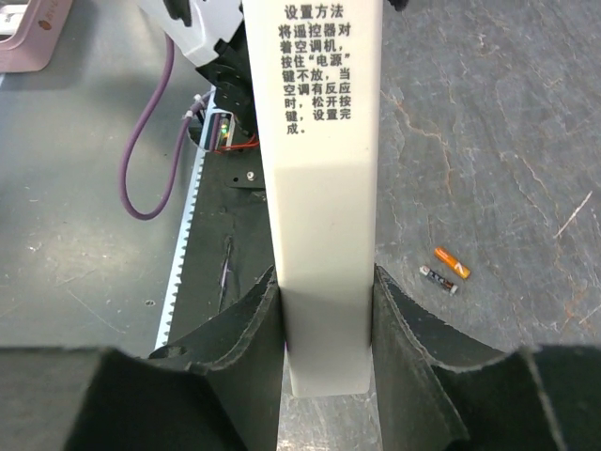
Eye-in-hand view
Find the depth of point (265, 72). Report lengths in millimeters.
87
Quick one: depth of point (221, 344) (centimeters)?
8
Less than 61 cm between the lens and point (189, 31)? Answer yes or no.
yes
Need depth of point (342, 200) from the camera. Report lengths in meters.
0.10
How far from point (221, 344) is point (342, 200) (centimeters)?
5
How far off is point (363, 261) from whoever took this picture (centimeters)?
11
